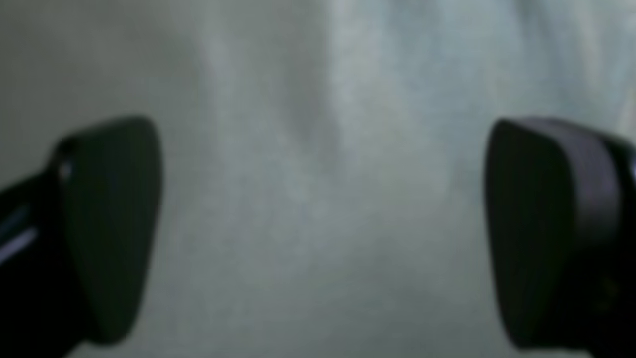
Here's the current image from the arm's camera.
**Give me the range from the camera to the spot at pixel (329, 10). [cm] Leave out the unit.**
22.0

**More than 15 cm between the camera and the spot at pixel (622, 45)?**
Yep.

**Tell me the distance from the viewpoint to the spot at pixel (550, 106). [cm] Leave out the unit.**
22.6

